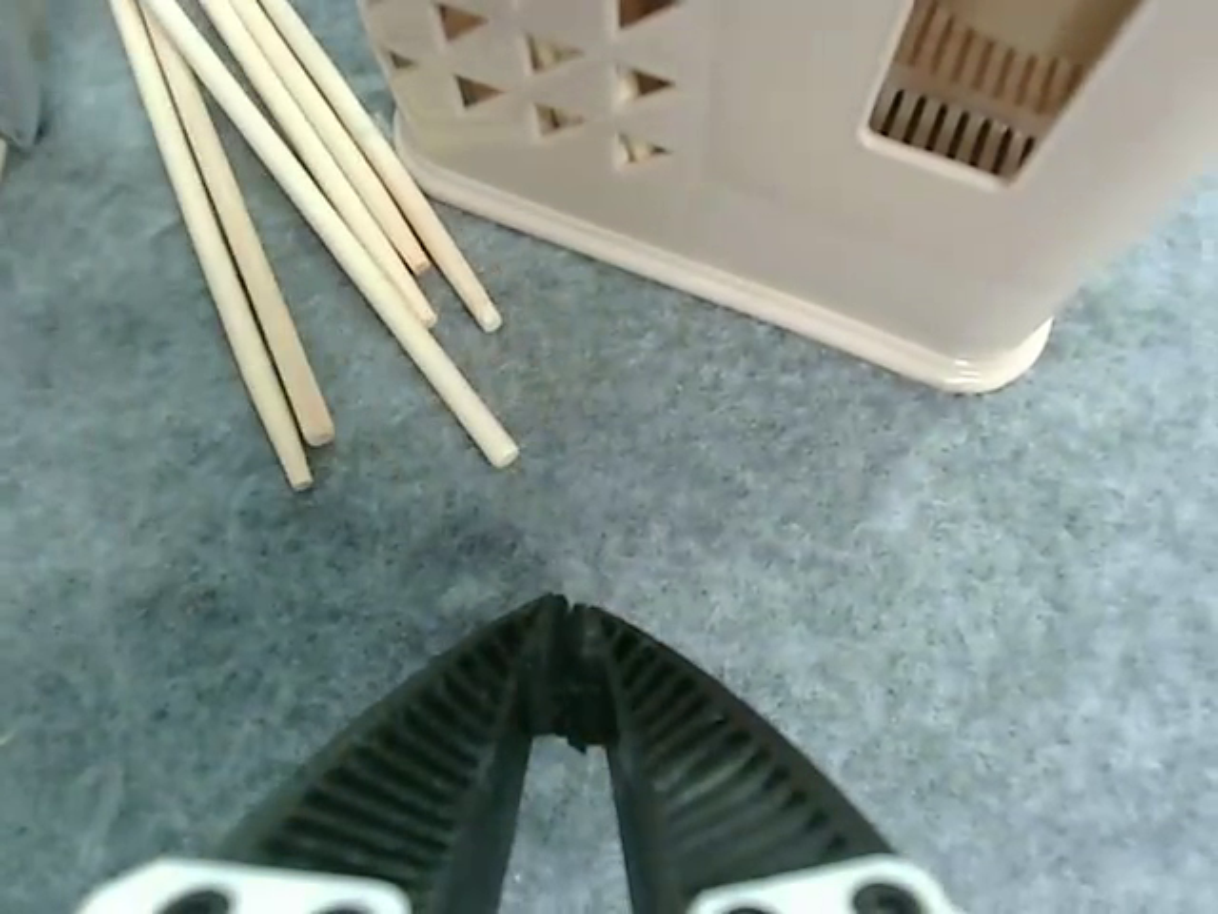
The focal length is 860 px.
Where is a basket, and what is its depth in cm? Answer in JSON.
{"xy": [762, 172], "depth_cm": 13.9}
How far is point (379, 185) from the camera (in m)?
0.18
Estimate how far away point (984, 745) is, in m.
0.15
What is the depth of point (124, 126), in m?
0.19
